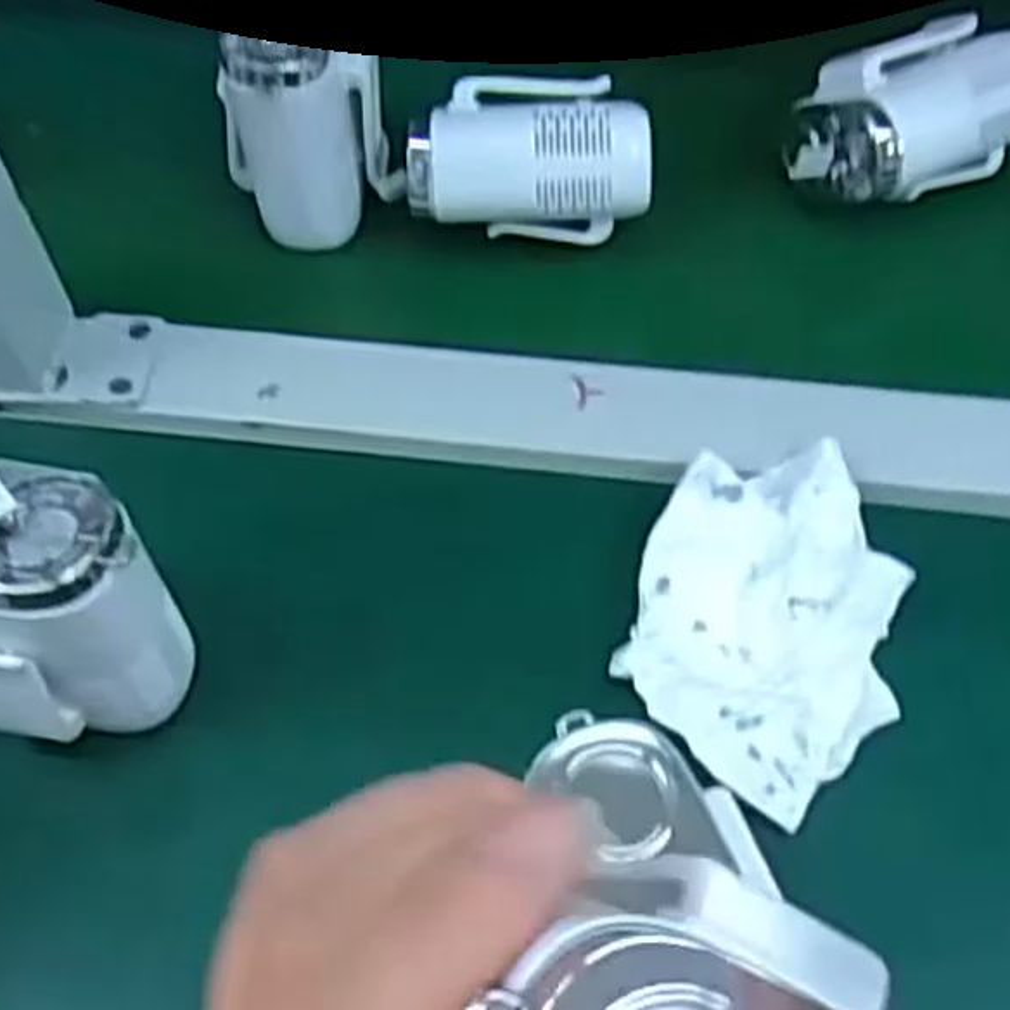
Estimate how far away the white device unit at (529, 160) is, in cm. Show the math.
Endpoints: (405, 160), (653, 160)
Physical size: about 8.8 cm
Size in the image = 653 - 405 = 248 px
Focal length: about 1230 px
Distance from the camera = focal length * physical size / size in the image = 1230 * 8.8 / 248 = 43.6 cm
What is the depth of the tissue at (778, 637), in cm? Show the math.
Endpoints: (833, 439), (615, 677)
Physical size: about 9.5 cm
Size in the image = sqrt((833 - 615)^2 + (677 - 439)^2) = 323 px
Distance from the camera = focal length * physical size / size in the image = 1230 * 9.5 / 323 = 36.2 cm
